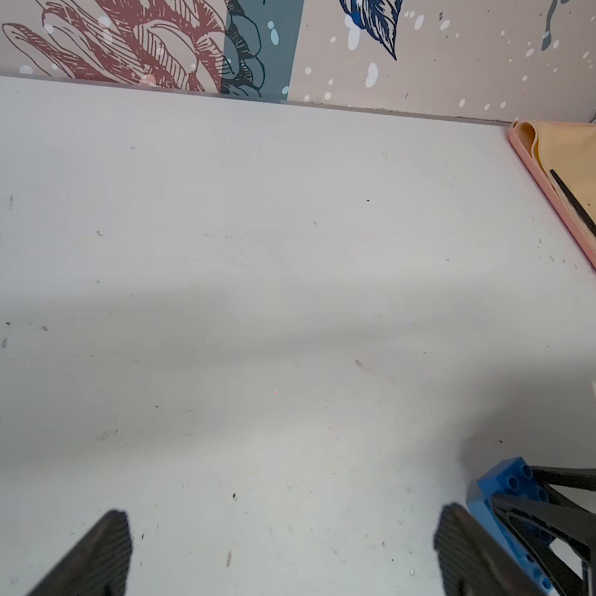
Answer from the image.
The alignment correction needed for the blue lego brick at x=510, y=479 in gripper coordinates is 15 centimeters to the right and 13 centimeters down.
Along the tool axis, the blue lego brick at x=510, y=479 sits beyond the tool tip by 12 centimeters.
